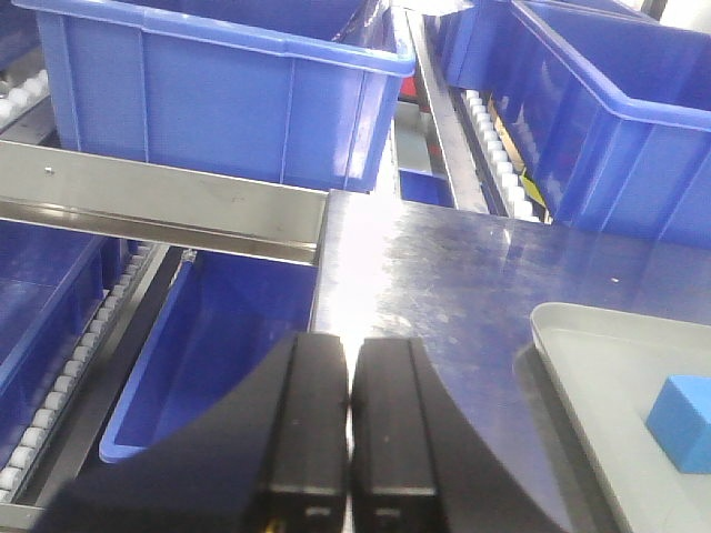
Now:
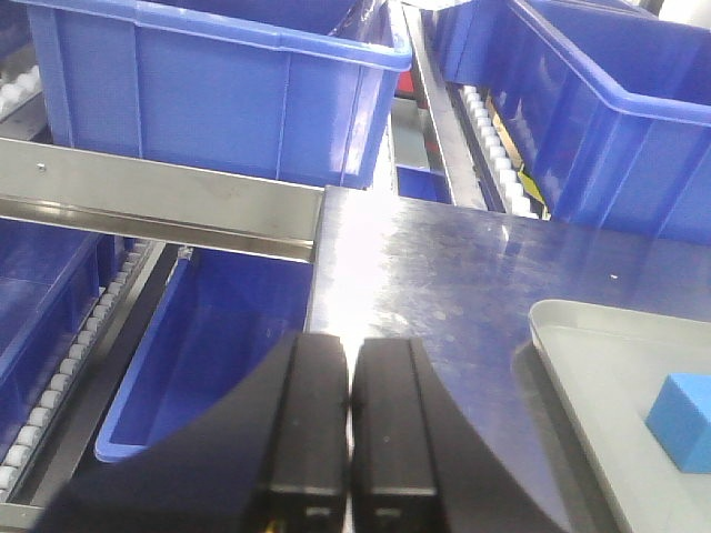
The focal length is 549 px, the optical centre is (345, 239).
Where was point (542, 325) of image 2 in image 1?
[544, 328]
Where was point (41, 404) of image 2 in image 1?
[45, 406]
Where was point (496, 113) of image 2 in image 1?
[498, 117]
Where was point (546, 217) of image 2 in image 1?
[547, 220]
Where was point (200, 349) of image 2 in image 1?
[203, 351]
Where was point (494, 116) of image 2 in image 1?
[496, 119]
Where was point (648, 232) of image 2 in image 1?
[649, 236]
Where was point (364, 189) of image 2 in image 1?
[368, 192]
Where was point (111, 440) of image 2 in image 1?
[115, 441]
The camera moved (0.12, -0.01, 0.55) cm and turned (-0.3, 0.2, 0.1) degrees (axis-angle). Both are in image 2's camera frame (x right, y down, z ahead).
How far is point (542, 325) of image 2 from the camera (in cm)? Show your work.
Match in image 1: (544, 328)
Lens distortion: small
With the camera's turn undone = (544, 328) rotated by (0.3, -0.2, -0.1) degrees = (542, 325)
Shift in x = 542 − 542 = 0 px, too small to triangulate
Estimated depth ≈ 38.4 cm
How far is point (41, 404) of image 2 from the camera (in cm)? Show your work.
Match in image 1: (45, 406)
Lens distortion: small
With the camera's turn undone = (45, 406) rotated by (0.3, -0.2, -0.1) degrees = (43, 404)
Shift in x = 43 − 41 = 2 px, too small to triangulate
Estimated depth ≈ 99.4 cm
